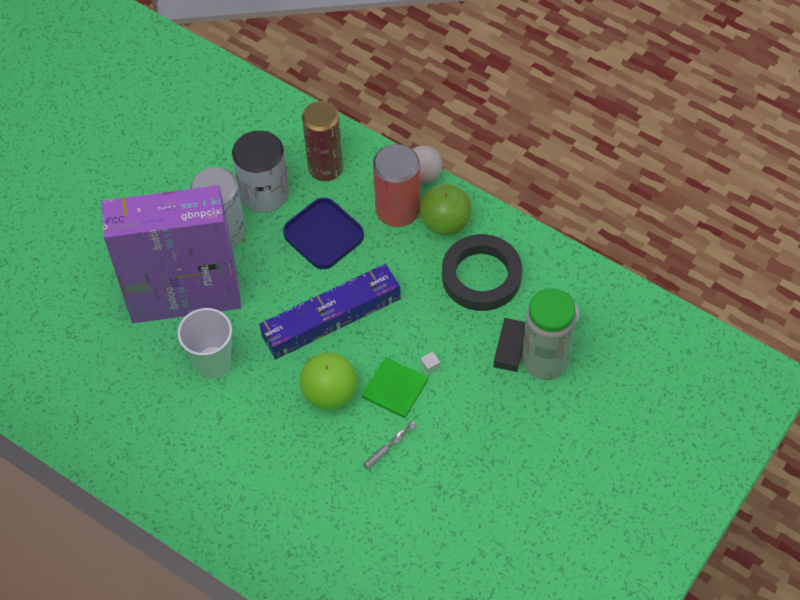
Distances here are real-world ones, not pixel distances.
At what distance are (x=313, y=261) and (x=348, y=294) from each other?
9.2 centimetres

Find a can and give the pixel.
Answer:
[261, 171]

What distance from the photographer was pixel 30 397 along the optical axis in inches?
87.29

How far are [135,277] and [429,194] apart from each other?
1.431 feet

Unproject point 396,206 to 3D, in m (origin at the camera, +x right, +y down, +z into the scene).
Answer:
(-0.005, -0.133, 2.295)

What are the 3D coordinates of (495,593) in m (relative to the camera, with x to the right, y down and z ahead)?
(0.122, 0.376, 2.061)

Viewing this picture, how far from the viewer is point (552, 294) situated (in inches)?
83.17

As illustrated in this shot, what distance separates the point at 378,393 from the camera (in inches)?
86.65

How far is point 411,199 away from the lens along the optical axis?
2293 millimetres

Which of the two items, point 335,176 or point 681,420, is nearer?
point 681,420

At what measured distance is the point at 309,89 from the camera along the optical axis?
3406 mm

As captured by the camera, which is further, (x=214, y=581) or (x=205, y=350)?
(x=205, y=350)

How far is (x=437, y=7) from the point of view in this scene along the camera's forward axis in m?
3.51

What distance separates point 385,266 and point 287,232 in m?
0.17

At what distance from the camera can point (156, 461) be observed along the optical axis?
7.101ft

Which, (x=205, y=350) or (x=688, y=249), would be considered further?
(x=688, y=249)

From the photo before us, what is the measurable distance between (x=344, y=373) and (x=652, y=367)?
1.405 feet

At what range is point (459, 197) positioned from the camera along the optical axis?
7.522 ft
